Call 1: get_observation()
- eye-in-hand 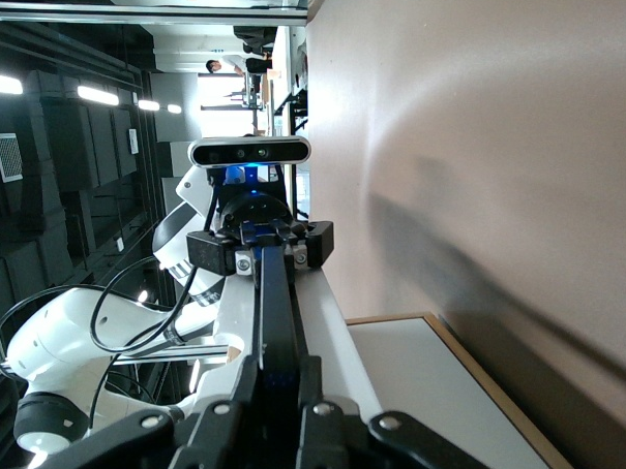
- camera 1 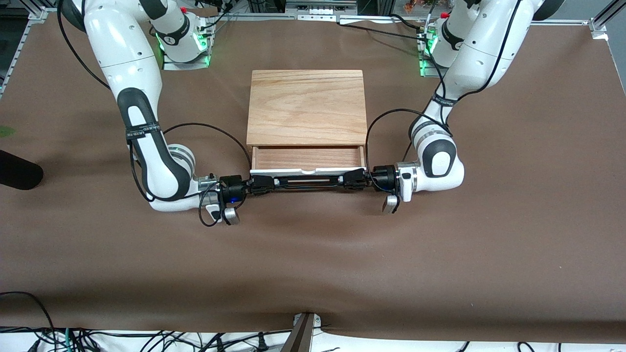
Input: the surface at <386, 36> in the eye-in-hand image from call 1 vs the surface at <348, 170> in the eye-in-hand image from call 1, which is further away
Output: the surface at <348, 170> in the eye-in-hand image from call 1
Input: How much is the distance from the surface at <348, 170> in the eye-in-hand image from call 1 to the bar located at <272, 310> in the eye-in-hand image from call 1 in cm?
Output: 68.0cm
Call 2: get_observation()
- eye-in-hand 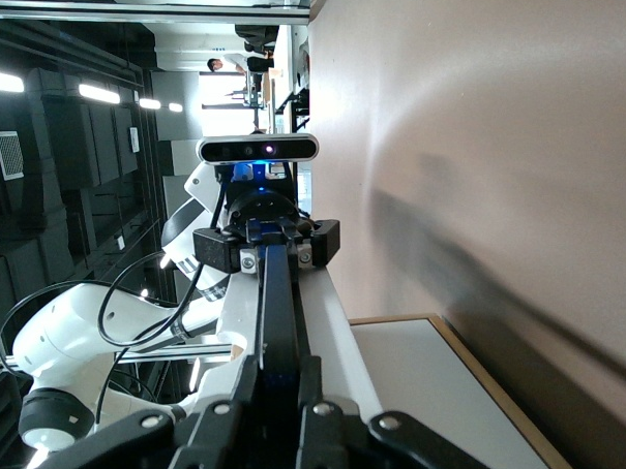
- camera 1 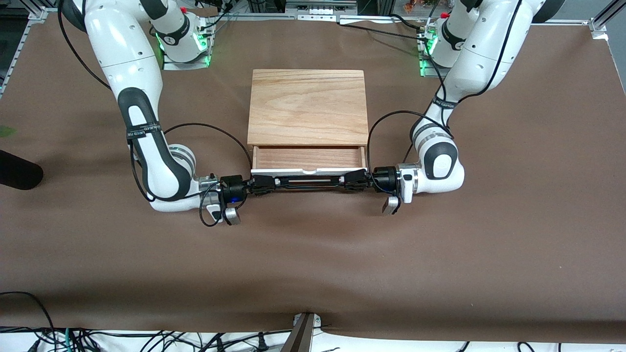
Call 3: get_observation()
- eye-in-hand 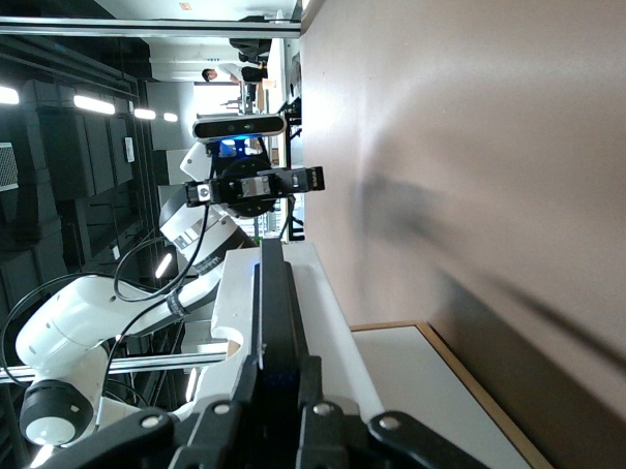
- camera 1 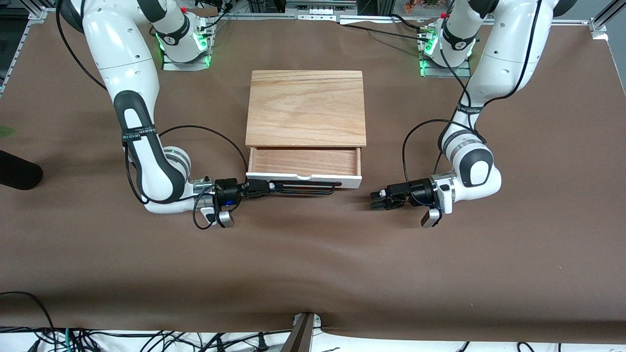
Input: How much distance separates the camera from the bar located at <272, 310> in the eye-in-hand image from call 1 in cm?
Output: 17.5cm
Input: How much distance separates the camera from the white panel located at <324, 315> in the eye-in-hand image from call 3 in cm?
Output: 21.8cm
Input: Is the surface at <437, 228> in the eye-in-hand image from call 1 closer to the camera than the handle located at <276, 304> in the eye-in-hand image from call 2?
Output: nope
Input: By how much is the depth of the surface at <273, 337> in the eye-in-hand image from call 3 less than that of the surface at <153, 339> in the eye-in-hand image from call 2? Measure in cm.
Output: 33.7cm
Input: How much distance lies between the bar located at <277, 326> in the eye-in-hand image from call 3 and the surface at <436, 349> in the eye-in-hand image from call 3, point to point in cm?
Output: 27.5cm
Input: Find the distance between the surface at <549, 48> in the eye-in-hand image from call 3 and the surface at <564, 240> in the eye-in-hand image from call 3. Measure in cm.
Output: 11.2cm
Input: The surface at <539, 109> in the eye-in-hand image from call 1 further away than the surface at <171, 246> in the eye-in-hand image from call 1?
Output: nope
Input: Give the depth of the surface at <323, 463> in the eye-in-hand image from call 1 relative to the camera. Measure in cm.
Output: 8.9cm
